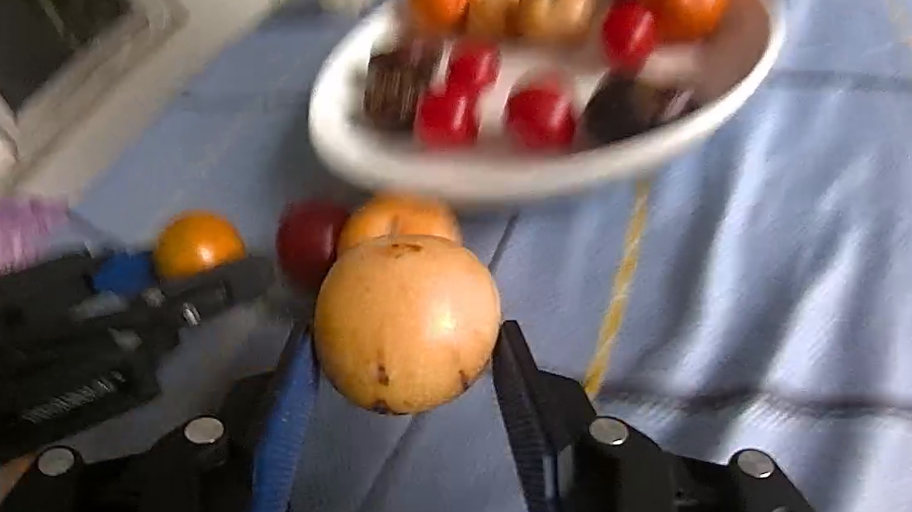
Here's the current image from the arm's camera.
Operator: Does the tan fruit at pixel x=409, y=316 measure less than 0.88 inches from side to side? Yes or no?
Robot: no
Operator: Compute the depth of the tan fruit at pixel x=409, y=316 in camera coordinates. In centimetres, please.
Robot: around 10.1 centimetres
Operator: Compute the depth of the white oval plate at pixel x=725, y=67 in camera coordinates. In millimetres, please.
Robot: around 190 millimetres
